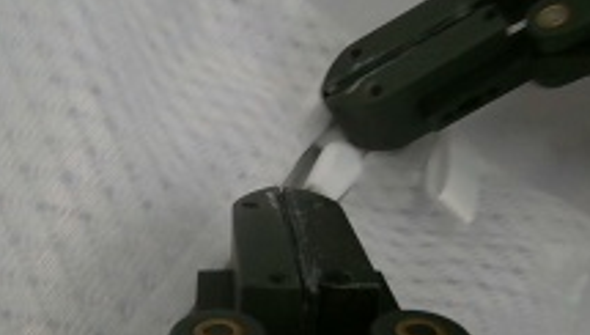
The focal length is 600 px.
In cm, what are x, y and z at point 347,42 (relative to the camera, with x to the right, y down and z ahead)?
(1.3, -3.3, 16.9)

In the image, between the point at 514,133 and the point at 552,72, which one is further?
the point at 514,133

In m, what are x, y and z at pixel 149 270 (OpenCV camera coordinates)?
(-0.030, 0.021, 0.119)

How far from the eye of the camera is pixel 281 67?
0.156 metres

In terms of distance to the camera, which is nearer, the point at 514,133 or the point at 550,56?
the point at 550,56

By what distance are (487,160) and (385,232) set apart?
1.75 inches

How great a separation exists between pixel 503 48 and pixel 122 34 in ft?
0.275

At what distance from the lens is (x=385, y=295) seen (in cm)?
8.2

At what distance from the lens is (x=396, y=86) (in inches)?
5.26

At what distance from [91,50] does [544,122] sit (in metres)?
0.137

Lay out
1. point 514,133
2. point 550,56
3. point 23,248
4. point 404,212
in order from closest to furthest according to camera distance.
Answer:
point 23,248, point 550,56, point 404,212, point 514,133

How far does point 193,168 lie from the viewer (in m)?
0.133

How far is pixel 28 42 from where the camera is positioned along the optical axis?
0.412 feet

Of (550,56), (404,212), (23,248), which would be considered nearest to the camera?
(23,248)

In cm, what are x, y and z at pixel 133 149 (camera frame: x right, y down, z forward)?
(-3.6, -0.4, 12.8)

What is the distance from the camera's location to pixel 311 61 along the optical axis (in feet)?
0.527

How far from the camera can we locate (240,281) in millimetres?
80

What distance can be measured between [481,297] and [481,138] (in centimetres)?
4.8

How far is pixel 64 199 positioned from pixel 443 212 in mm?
96

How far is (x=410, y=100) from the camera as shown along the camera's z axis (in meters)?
0.136

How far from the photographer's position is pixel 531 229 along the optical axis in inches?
6.80

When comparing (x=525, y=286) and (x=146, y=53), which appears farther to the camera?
(x=525, y=286)
